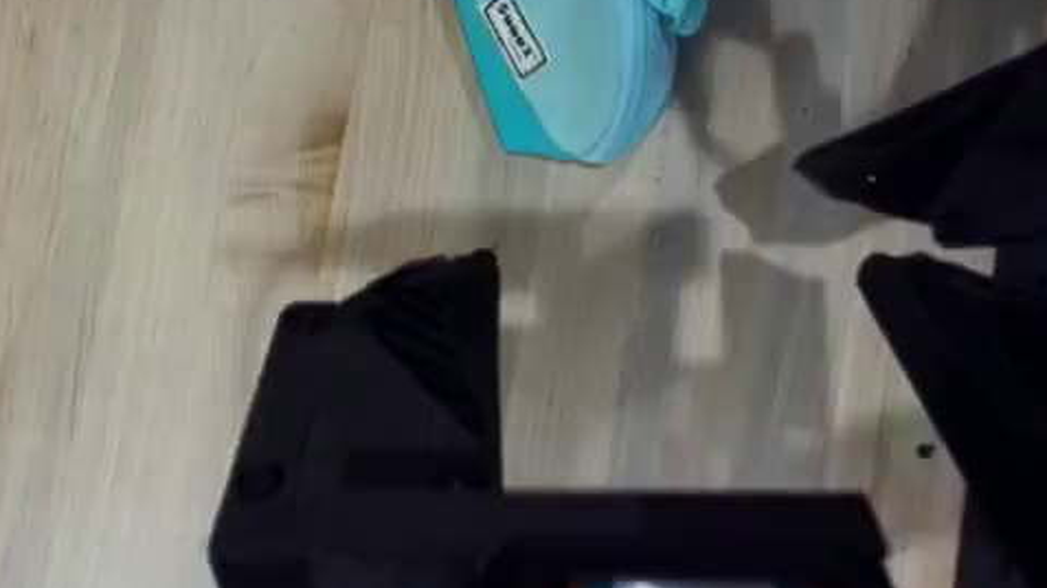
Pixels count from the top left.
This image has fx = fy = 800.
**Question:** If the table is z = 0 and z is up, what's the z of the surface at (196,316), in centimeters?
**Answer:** 0.0 cm

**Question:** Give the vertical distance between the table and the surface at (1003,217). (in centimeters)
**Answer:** 16.2 cm

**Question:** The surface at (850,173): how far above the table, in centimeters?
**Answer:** 11.8 cm

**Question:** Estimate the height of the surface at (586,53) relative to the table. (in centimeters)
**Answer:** 6.9 cm

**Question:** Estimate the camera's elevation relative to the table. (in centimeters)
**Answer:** 34.8 cm

